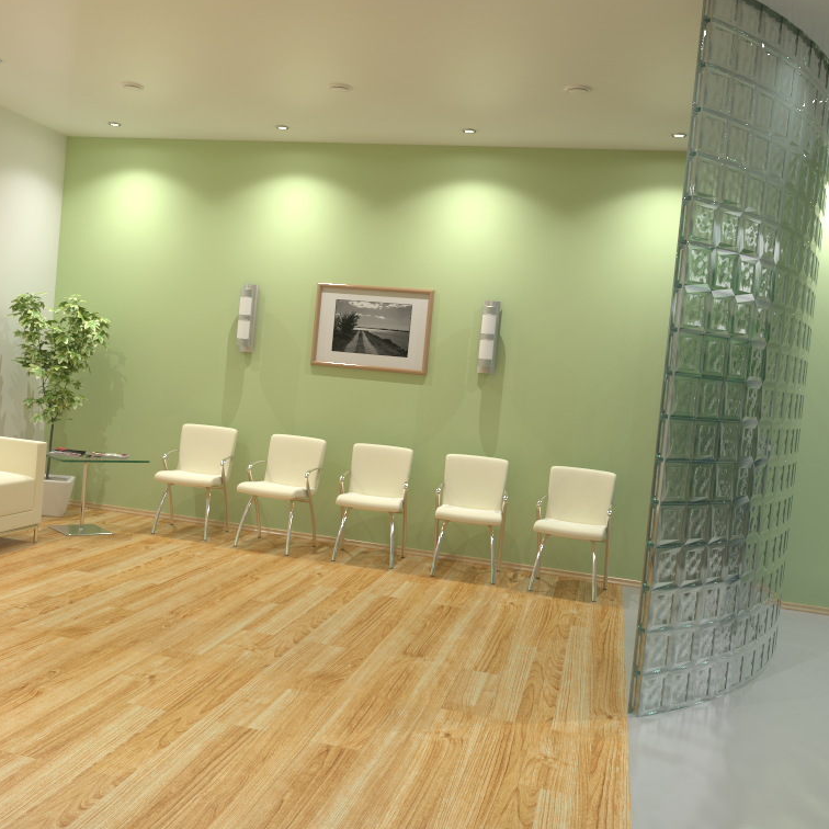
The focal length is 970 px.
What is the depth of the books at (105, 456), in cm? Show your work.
Edge pixels: (82, 455), (127, 458)
Real size ~ 36.0 cm
Size in the image = sqrt((127 - 82)**2 + (458 - 455)**2) = 45 px
Distance = focal length * real size / size in the image = 970 * 36.0 / 45 = 776.0 cm
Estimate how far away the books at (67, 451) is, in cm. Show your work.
Edge pixels: (50, 450), (86, 454)
Real size ~ 28.0 cm
Size in the image = sqrt((86 - 50)**2 + (454 - 450)**2) = 36 px
Distance = focal length * real size / size in the image = 970 * 28.0 / 36 = 754.4 cm
